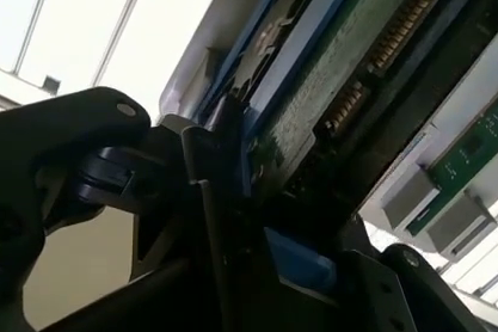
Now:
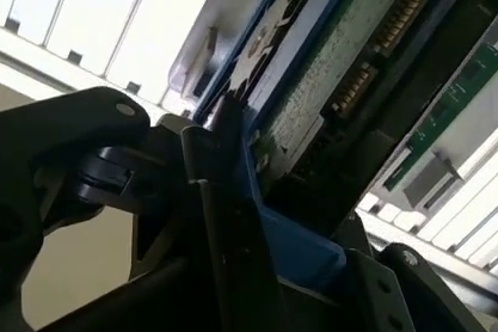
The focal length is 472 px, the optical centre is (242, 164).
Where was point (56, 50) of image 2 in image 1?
[29, 78]
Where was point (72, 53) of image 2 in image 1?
[48, 79]
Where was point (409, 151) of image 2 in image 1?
[437, 190]
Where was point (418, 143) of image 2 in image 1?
[449, 183]
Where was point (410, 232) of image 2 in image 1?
hidden
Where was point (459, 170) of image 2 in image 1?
[490, 209]
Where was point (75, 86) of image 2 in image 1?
hidden
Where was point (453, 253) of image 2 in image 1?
[478, 297]
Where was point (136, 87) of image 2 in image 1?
hidden
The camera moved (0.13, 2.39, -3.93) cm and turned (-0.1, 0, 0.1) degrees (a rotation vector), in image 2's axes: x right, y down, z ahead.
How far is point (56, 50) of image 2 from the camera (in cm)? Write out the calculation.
Match in image 1: (29, 78)
Lens distortion: small
Without the rotation = (29, 78) rotated by (0.1, 0, -0.1) degrees = (29, 78)
Parallax in y = 78 − 50 = 28 px
Pixels from centre = 78 − 164 = -86 px
Depth = (focal length × move down − pixels from centre × move ahead) / parallax = (472 × 2.39 − (-86) × (-3.93)) / 28 = (1128.08 − 337.98) / 28 = 790.1 / 28 = 28.2 cm
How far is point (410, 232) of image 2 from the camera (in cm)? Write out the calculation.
Match in image 1: hidden, so can't triangulate
Depth ≈ 37.0 cm
